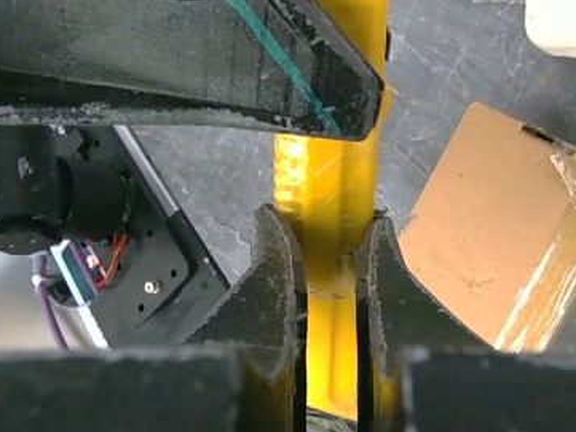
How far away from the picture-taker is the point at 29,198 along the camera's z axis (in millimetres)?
407

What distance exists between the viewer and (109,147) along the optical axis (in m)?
0.53

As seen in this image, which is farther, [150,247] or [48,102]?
[150,247]

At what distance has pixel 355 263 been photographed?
0.470 ft

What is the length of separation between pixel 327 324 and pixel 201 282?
333 mm

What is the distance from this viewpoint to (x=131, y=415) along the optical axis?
0.03m

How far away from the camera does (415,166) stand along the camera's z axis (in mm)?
392

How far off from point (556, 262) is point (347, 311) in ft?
0.61

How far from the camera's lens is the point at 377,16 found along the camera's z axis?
0.12 metres

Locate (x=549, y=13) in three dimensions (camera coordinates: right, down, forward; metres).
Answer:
(0.135, -0.104, 0.303)

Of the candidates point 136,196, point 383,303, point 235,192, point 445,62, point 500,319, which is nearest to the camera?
point 383,303

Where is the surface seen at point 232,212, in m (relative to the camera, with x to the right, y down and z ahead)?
(-0.040, -0.003, 0.466)

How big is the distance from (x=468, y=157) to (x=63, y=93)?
250 mm

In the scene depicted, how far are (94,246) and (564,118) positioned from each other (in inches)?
14.47

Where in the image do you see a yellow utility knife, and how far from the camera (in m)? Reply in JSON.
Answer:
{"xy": [327, 182], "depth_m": 0.134}

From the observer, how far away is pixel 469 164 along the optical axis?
1.052ft

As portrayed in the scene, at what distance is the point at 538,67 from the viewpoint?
0.35m

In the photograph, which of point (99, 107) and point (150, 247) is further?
point (150, 247)
